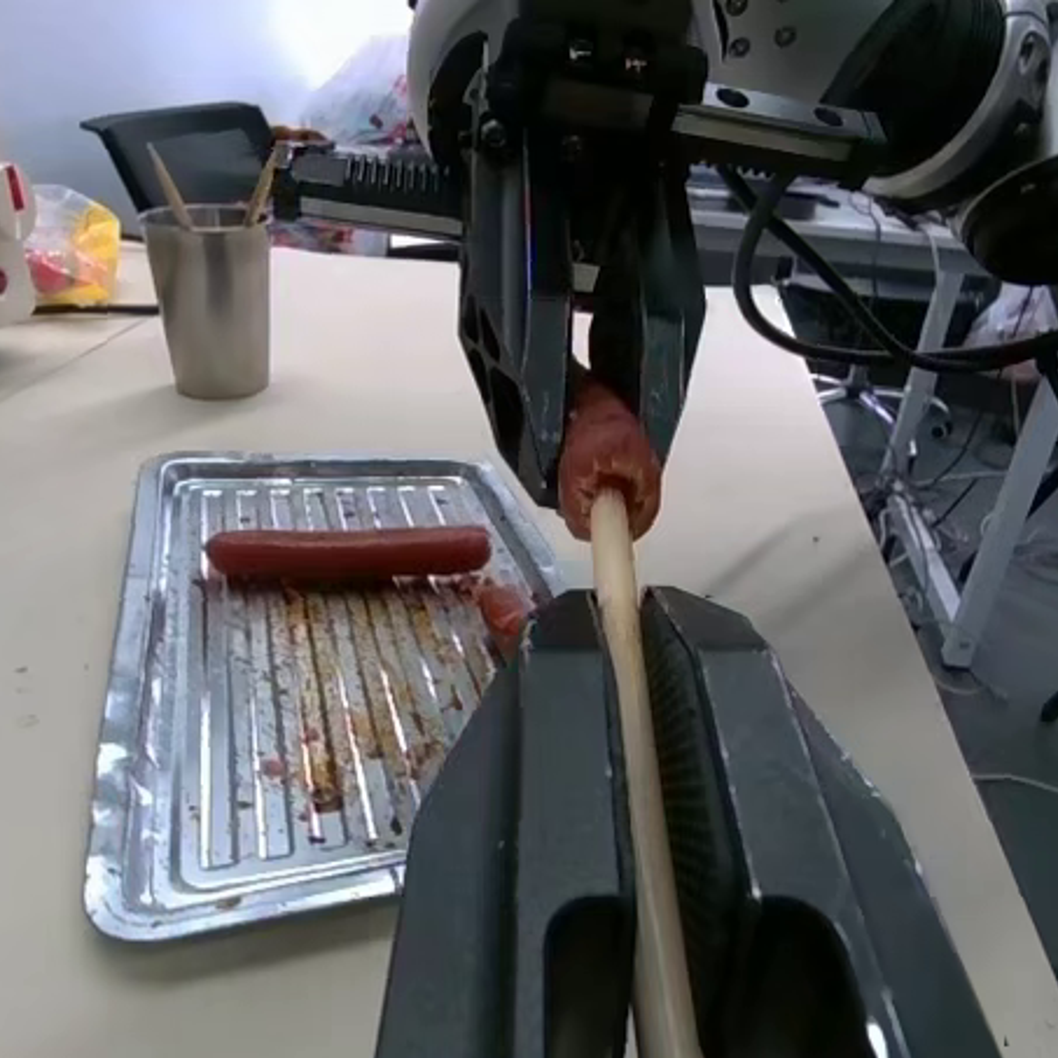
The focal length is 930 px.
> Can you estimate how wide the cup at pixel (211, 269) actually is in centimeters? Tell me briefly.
5.3 centimetres
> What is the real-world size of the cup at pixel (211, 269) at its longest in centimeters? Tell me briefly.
around 10.2 centimetres
